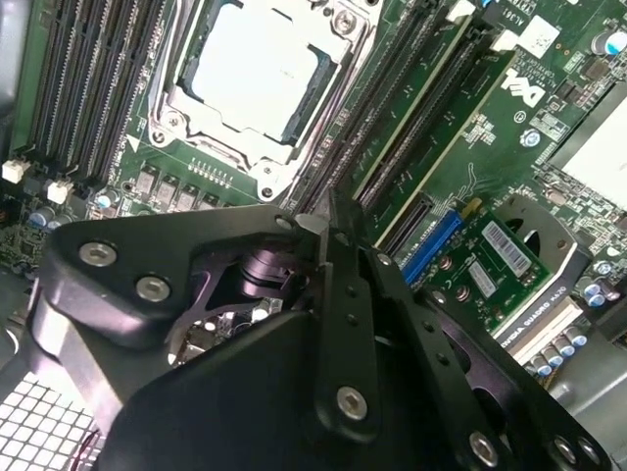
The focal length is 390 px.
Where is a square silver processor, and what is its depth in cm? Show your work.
Position in the image: (266, 69)
Edges: (186, 31), (337, 109)
Size in the image = sqrt((337 - 186)^2 + (109 - 31)^2) = 170 px
Real size ≈ 6.9 cm
Distance = focal length * real size / size in the image = 390 * 6.9 / 170 = 15.8 cm
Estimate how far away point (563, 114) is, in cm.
17.0
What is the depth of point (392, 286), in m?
0.118
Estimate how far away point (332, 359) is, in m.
0.072
